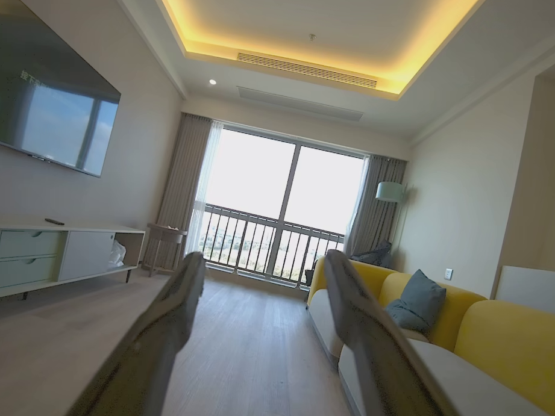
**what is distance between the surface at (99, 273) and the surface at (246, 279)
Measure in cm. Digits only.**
180

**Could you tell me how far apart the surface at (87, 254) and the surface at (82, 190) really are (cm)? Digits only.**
57

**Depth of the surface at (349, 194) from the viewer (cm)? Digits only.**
371

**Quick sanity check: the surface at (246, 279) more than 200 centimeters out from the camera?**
Yes.

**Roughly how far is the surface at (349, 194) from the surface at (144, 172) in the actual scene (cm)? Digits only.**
236

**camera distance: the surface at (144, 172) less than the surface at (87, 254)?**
No.

